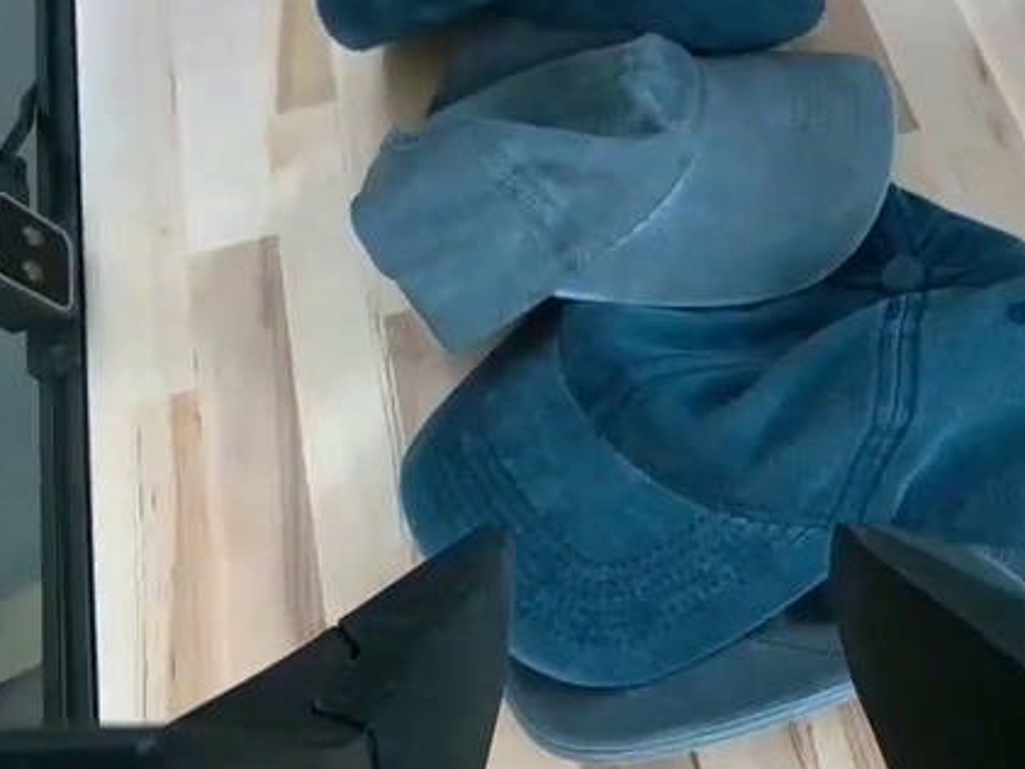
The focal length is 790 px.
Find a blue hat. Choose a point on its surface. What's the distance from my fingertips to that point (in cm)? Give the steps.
Where the fingertips would meet: pixel (686, 553), depth ≈ 10.9 cm
Blue hat: pixel (726, 15), depth ≈ 30.6 cm
Ahead = object depth - fingertip depth = 30.6 - 10.9 = 19.7 cm
Right of the fingertips ≈ 3.5 cm
Down from the fingertips ≈ -17.5 cm
Distance = √(ahead² + right² + down²) = √(19.7² + 3.5² + (-17.5)²) = 26.6 cm
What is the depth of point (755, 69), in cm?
32.0
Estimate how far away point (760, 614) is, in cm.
26.1
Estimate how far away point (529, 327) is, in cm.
30.1
